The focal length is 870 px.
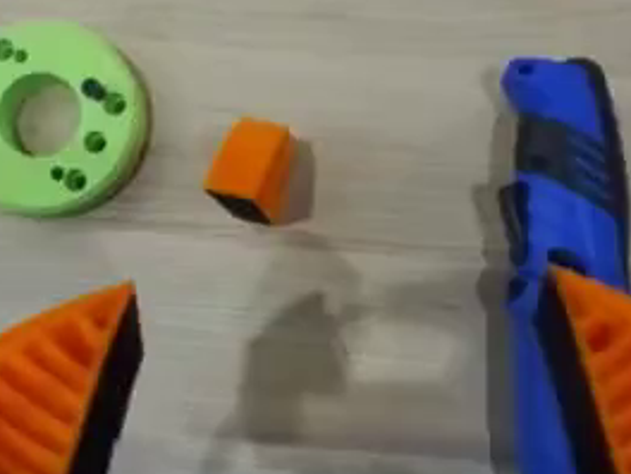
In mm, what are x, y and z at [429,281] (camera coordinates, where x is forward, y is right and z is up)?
(398, 52, -20)

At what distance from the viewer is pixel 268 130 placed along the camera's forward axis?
350mm

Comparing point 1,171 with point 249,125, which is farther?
point 1,171

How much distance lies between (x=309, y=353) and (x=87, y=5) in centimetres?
19.5

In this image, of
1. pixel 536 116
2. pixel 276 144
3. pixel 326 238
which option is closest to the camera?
pixel 276 144

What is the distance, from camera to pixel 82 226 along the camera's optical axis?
40.8 centimetres

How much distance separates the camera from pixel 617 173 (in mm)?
367

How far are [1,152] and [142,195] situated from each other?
0.065 m

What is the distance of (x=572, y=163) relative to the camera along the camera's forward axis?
36.4 centimetres

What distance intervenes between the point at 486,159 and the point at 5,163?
217 mm

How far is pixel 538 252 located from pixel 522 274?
0.038 ft

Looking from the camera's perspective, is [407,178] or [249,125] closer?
[249,125]

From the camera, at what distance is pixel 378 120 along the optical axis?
16.01 inches

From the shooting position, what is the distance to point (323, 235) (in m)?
0.402

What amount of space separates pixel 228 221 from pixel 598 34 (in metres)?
0.192

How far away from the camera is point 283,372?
1.302 ft

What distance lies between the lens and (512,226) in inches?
14.76

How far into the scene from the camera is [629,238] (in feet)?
1.300

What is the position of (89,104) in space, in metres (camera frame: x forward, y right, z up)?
(0.393, -0.101, 0.059)

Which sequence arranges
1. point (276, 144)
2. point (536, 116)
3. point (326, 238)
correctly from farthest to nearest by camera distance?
point (326, 238), point (536, 116), point (276, 144)

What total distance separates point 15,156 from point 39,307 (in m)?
0.070

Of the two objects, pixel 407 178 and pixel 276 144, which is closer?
pixel 276 144

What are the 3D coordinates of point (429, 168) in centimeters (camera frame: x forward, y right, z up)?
(40.3, 5.2, 3.1)
